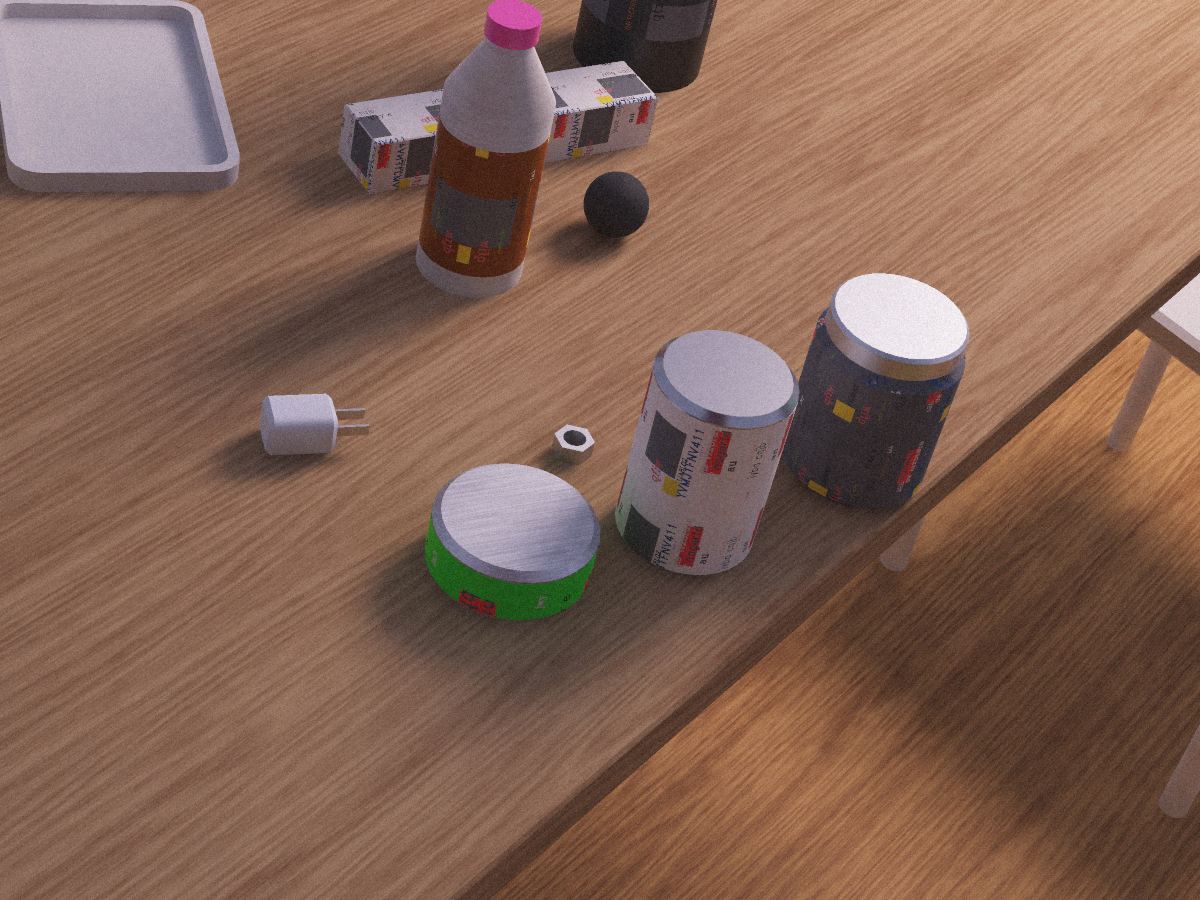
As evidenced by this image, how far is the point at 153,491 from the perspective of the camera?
1143mm

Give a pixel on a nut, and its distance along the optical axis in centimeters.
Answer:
(576, 439), 122.7 centimeters

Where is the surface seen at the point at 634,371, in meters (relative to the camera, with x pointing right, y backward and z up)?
(0.020, -1.287, 0.045)

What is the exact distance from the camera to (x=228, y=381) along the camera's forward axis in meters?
1.216

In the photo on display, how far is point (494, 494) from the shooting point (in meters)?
1.136

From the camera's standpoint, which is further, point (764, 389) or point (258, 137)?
point (258, 137)

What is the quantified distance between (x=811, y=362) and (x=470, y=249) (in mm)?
214

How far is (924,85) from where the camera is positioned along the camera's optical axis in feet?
5.195

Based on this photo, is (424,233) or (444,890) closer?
(444,890)

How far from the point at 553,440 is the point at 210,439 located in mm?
182

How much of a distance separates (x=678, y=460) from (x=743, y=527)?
2.34 inches

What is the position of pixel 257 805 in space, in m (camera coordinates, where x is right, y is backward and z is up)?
(-0.152, -1.008, -0.158)

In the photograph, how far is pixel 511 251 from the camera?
1298 millimetres

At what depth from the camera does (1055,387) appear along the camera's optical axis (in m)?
1.369

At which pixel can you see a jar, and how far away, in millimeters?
(876, 390), 1174 millimeters

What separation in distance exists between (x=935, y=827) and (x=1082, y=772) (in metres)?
0.181

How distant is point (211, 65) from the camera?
1413 mm

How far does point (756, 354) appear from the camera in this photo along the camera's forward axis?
1.138 m

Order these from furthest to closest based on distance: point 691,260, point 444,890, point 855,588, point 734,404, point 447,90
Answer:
point 855,588, point 691,260, point 447,90, point 734,404, point 444,890
